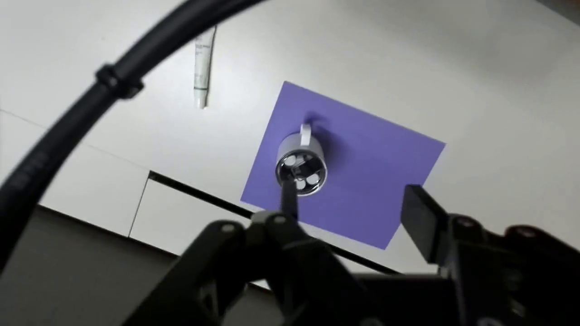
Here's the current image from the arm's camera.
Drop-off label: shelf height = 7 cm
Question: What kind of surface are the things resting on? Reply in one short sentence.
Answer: They are on a flat, pale surface that looks like a tabletop.

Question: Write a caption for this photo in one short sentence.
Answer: A robot gripper hovers near a mug on a purple sheet.

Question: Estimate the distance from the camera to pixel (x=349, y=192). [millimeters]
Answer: 665 mm

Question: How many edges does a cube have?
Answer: 12 edges

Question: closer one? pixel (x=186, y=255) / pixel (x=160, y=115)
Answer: Pixel (x=186, y=255)

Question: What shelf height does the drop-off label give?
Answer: 7 cm

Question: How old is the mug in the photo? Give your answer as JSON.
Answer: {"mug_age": null, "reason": "The photo can't show how old the mug is."}

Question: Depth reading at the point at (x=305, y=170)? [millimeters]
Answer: 553 mm

